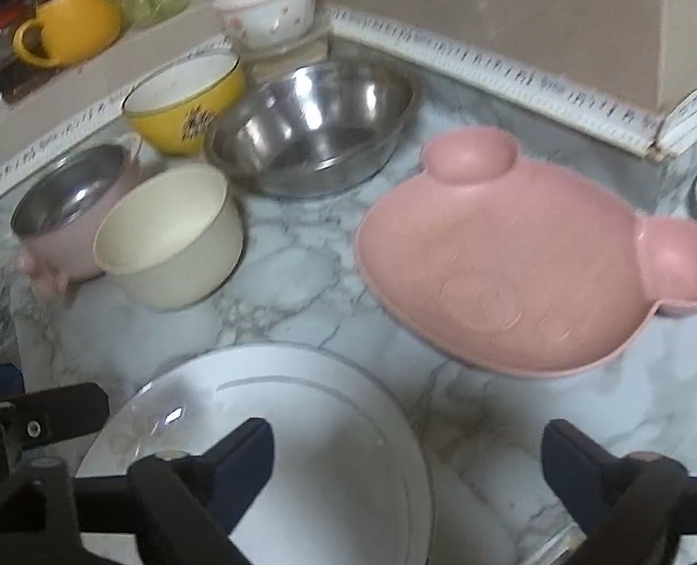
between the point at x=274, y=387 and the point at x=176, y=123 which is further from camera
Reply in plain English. The point at x=176, y=123 is more distant.
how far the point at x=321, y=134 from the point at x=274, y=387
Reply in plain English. I'd say 10.9 in.
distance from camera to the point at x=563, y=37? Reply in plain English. That's 13.6 in.
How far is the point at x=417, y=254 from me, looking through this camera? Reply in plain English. It's about 14.8 in away.
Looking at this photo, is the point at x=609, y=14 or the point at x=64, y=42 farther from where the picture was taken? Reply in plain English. The point at x=64, y=42 is more distant.
